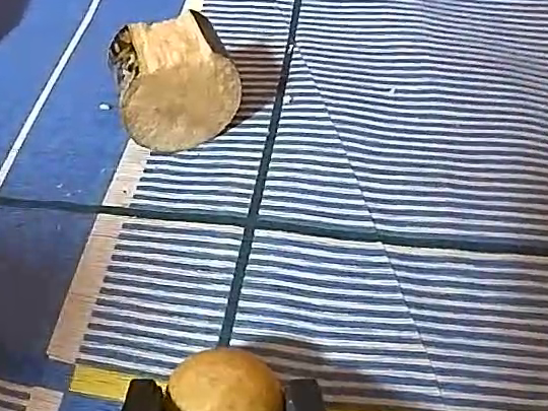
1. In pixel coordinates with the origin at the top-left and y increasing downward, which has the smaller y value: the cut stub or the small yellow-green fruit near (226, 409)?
The cut stub.
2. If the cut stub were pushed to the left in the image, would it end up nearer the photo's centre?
No.
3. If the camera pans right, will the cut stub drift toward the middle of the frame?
No.
